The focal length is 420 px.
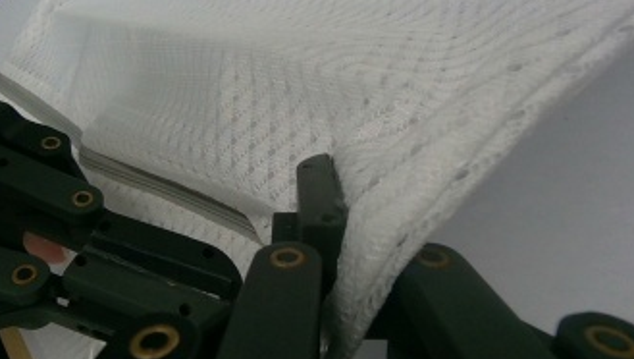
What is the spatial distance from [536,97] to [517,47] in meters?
0.024

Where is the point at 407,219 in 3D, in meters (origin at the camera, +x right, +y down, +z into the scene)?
(0.017, 0.008, 0.082)

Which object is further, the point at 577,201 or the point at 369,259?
the point at 577,201

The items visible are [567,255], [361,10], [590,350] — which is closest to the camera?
[590,350]

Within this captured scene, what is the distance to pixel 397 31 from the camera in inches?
6.40

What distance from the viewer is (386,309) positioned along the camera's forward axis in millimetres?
78

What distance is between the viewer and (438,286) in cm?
6.8

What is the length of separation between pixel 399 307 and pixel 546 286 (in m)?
0.065

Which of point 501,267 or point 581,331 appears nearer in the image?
point 581,331

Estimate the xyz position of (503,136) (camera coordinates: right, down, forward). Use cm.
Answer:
(4.0, -0.9, 9.0)

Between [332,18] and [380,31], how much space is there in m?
0.027

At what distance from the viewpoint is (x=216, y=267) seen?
86 mm

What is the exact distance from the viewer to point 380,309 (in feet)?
0.257

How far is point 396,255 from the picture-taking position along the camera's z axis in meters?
0.078

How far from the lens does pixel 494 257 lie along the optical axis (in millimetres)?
124

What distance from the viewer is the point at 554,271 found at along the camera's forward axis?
0.382ft

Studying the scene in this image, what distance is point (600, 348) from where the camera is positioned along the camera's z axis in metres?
0.056

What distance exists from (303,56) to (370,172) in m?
0.088

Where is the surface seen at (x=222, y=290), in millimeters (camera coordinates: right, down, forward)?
(-20, 23, 87)

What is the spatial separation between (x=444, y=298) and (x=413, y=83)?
3.17 inches

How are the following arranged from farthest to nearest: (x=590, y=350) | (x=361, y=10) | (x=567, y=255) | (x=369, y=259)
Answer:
1. (x=361, y=10)
2. (x=567, y=255)
3. (x=369, y=259)
4. (x=590, y=350)

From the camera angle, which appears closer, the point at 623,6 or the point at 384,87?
the point at 623,6

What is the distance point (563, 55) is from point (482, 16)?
0.054 metres
